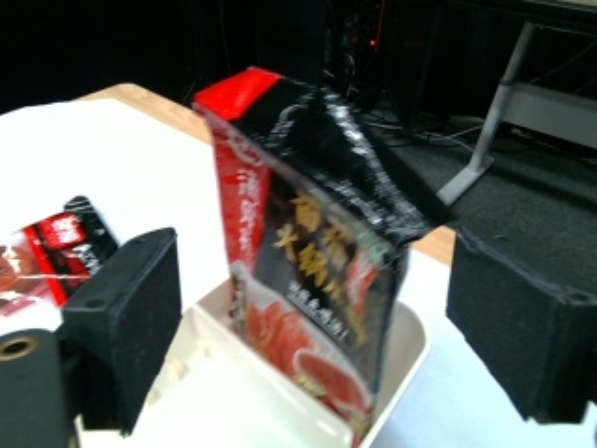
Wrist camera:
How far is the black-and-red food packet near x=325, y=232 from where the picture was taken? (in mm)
About 175 millimetres.
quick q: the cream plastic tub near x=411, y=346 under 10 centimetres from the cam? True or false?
false
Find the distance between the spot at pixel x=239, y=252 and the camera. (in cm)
That's 25.2 centimetres.
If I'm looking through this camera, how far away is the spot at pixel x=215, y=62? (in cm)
Its depth is about 151.3 centimetres.
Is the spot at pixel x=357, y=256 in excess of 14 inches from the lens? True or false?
false
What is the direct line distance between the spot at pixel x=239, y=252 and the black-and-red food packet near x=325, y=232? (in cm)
Estimated: 9.2 centimetres.
